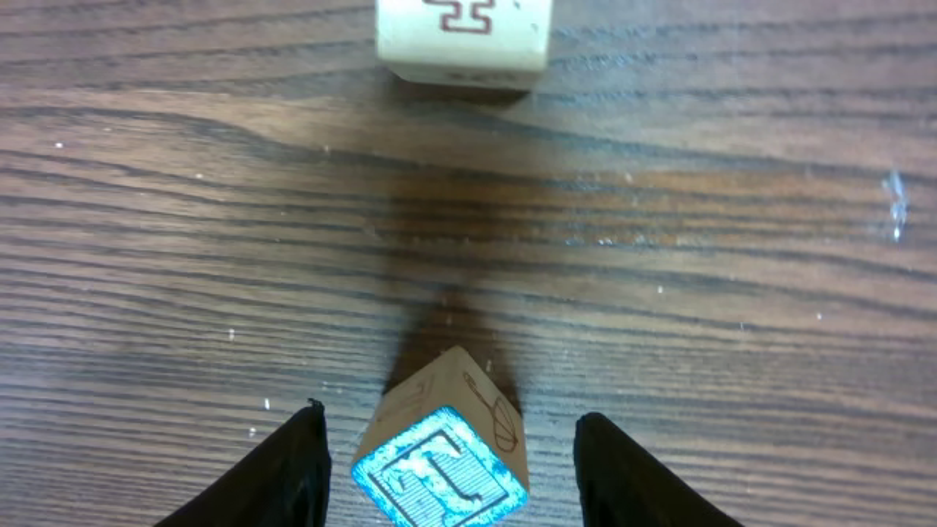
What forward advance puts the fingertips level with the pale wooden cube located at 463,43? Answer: I'd say 1.9cm.
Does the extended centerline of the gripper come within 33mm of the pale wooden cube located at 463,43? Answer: no
